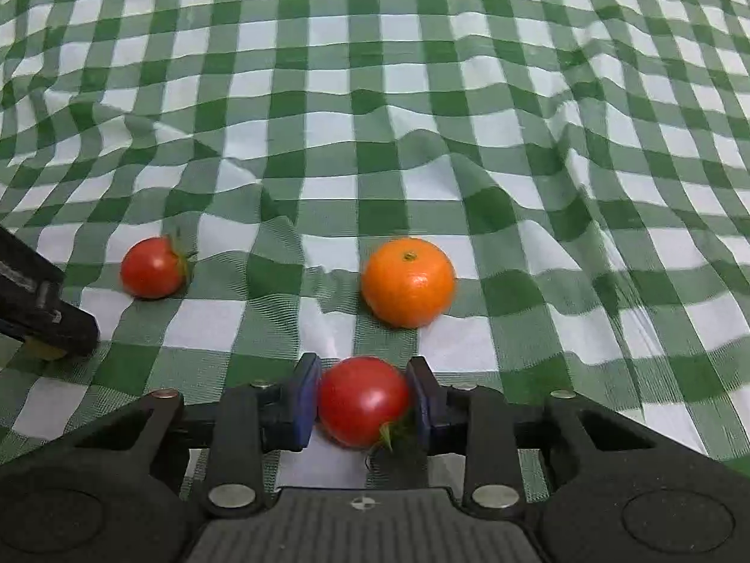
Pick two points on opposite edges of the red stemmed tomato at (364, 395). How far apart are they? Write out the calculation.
True size ≈ 2.8 cm
Opposite edges: (364, 356), (364, 449)
Size in pixels = 449 - 356 = 93 px
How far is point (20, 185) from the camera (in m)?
0.284
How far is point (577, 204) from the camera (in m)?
0.237
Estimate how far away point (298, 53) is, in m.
0.337
